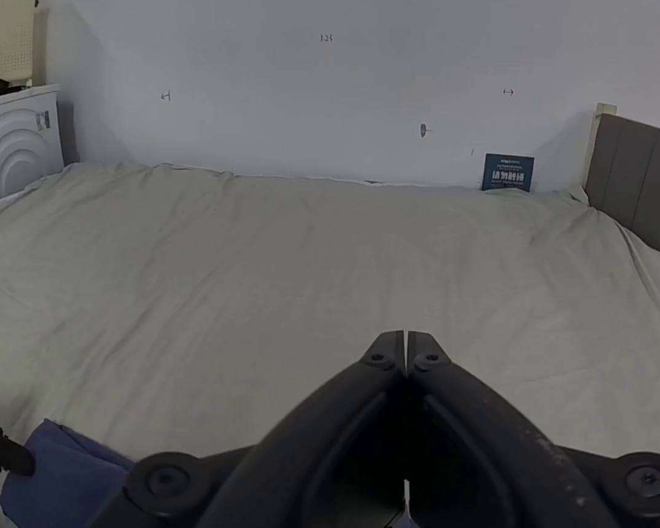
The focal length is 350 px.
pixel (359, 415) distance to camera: 0.077 m.
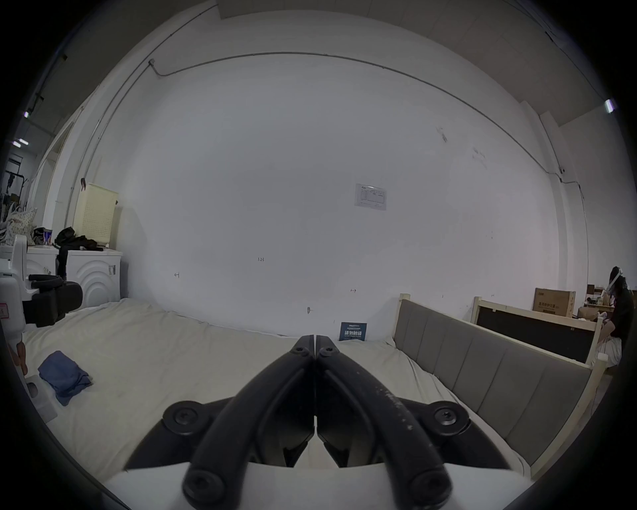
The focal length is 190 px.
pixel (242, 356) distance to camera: 0.746 m.
